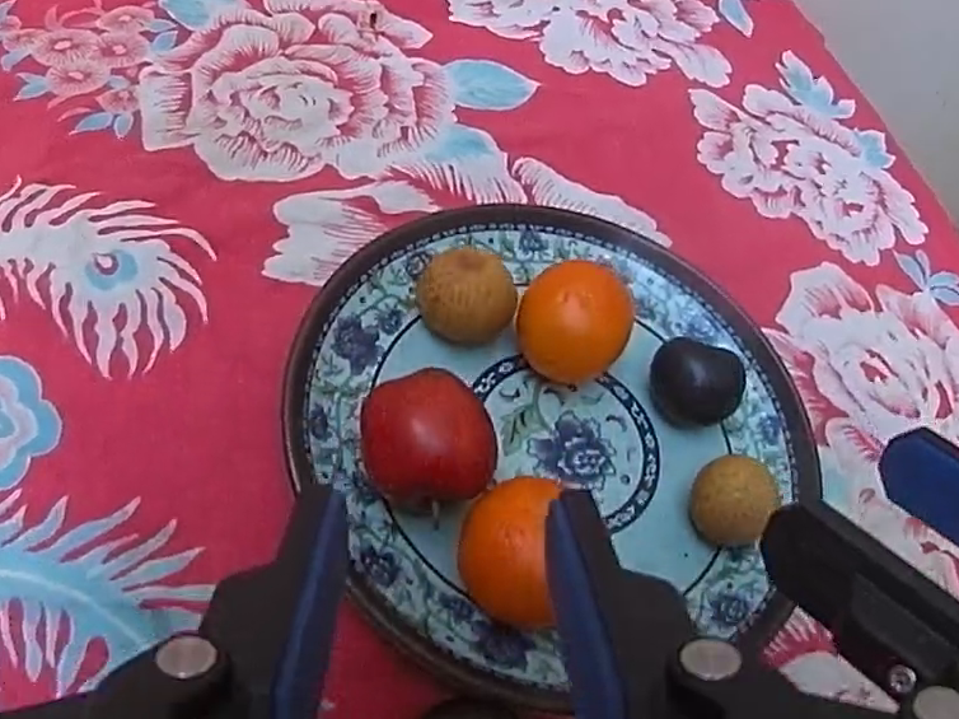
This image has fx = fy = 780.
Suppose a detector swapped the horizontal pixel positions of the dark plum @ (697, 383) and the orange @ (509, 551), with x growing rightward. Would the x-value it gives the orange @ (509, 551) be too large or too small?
too large
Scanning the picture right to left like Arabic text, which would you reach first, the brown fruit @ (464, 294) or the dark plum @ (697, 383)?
the dark plum
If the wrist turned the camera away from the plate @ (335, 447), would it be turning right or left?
right
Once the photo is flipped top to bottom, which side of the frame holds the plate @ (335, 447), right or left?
left
